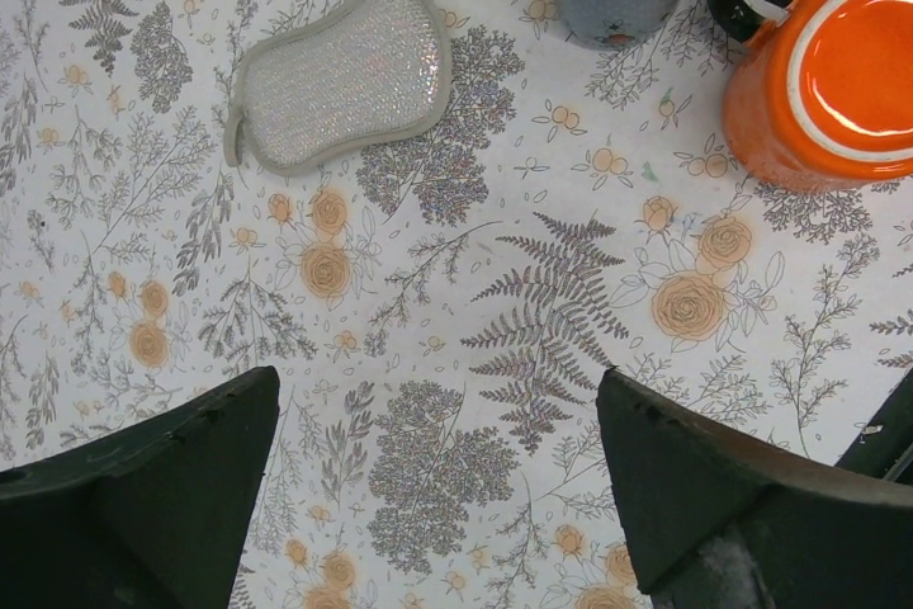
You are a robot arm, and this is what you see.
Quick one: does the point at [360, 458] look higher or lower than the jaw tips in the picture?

lower

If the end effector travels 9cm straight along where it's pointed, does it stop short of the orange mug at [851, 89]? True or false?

true

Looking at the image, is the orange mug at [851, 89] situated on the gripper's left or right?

right

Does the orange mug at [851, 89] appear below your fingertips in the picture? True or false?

false

